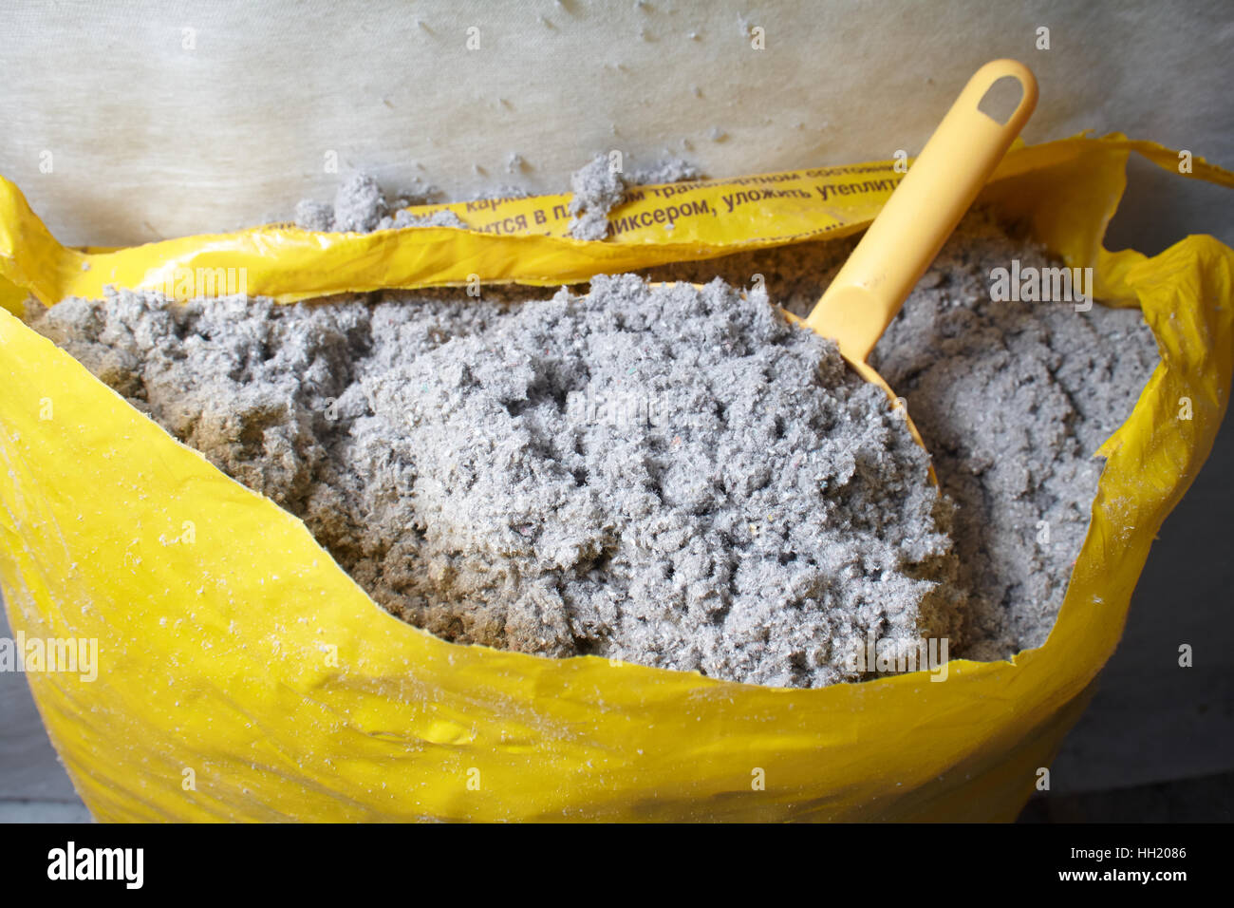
From where this photo was taken, how far away is the yellow plastic scoop in cm? Round it. Don't use digits.
Forty-one centimetres.
